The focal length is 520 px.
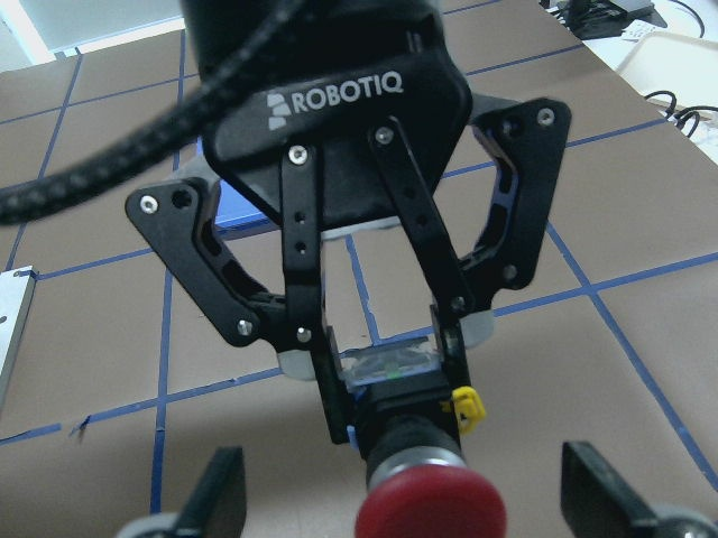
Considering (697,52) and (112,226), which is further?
(697,52)

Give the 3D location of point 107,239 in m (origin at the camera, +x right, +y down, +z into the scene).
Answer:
(-0.372, -0.038, 0.746)

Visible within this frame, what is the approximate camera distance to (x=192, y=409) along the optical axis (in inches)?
21.41

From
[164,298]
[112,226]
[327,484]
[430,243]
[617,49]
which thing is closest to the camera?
[430,243]

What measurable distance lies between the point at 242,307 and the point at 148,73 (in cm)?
106.9

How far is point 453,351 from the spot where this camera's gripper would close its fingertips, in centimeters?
3.9

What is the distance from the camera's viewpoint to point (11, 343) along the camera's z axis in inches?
24.78

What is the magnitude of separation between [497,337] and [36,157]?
858 millimetres

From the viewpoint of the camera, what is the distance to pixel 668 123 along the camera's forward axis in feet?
2.36

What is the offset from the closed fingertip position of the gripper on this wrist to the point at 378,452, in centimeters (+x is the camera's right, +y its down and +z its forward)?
(-0.7, -0.9, -1.8)

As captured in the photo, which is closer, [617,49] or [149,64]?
[617,49]

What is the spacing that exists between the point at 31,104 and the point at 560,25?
1.05m

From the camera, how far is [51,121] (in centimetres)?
99.8

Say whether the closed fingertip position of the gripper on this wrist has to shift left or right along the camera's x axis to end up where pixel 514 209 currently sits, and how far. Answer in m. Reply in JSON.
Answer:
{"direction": "right", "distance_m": 0.036}

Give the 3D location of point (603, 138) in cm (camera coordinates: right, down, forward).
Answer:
(33.1, -17.7, 72.0)

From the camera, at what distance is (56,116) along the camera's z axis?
101.0cm

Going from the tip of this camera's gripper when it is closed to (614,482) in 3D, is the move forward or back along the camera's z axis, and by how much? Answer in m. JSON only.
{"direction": "back", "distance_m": 0.039}

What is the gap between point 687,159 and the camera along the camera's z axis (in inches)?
26.31

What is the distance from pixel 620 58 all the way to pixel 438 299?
0.93 m

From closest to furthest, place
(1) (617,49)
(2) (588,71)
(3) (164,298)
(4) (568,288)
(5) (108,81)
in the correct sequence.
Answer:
1. (4) (568,288)
2. (3) (164,298)
3. (2) (588,71)
4. (1) (617,49)
5. (5) (108,81)

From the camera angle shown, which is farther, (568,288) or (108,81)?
(108,81)

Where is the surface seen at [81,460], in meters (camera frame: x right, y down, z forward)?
(-0.289, 0.198, 0.525)

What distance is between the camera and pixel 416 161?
0.15 m

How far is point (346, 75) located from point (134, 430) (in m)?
0.51

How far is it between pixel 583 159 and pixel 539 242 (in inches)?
23.57

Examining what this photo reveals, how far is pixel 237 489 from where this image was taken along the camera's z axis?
0.451 feet

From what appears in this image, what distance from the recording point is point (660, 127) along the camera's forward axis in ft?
2.35
